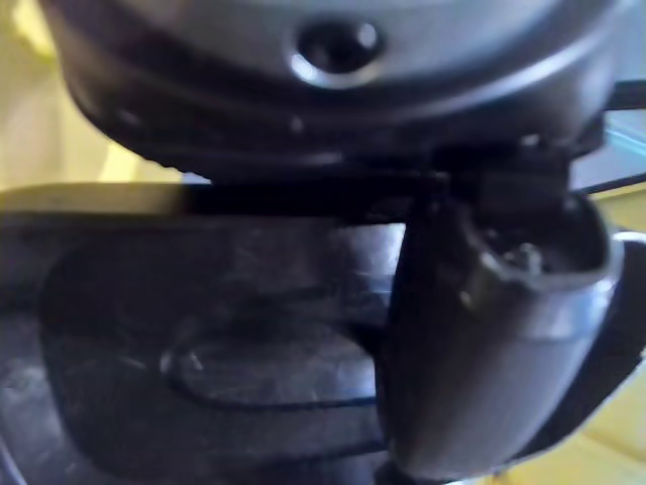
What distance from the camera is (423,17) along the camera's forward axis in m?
0.039

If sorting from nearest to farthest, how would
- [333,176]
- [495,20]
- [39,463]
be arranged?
[495,20], [333,176], [39,463]

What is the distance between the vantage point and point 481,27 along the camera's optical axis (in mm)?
40

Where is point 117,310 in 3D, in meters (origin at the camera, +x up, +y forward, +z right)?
(-0.014, 0.086, -0.062)

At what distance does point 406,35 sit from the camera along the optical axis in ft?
0.135

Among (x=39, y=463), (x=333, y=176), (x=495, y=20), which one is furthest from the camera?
(x=39, y=463)

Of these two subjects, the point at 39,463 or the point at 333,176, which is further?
the point at 39,463

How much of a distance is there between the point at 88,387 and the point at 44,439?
0.059 feet

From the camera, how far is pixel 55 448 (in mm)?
92

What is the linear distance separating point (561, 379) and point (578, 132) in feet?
0.140

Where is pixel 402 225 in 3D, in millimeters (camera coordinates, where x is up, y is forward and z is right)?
(9, 79, 17)

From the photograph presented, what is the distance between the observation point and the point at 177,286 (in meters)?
0.084

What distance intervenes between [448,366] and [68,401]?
0.113 m

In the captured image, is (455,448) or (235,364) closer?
(455,448)

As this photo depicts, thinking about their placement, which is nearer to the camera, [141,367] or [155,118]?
[155,118]

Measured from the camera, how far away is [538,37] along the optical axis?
4.0 cm

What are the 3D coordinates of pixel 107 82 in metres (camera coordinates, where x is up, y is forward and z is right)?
(0.028, 0.046, -0.036)

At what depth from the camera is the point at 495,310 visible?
0.049 metres

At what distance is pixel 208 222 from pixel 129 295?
3.7 cm

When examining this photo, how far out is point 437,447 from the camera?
0.071 metres

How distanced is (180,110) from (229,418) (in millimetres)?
95

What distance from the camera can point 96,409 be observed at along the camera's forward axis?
97mm

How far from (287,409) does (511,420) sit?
70 mm
